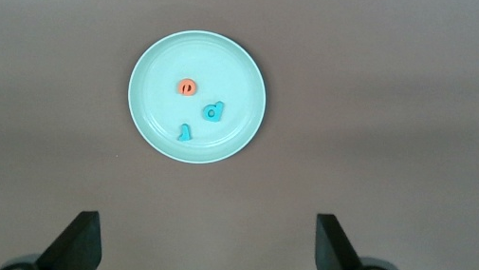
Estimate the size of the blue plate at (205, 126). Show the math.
True size: about 19.8 cm
Edges: (128, 96), (265, 96)
Size in the image = 265 - 128 = 137 px
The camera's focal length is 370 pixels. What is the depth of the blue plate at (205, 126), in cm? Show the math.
Distance = focal length * true size / size in the image = 370 * 19.8 / 137 = 53.5 cm
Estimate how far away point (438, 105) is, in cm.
54.7
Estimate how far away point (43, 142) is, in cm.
58.3
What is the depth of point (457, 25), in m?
0.520
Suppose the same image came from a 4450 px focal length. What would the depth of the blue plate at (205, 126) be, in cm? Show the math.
Distance = focal length * true size / size in the image = 4450 * 19.8 / 137 = 643.1 cm
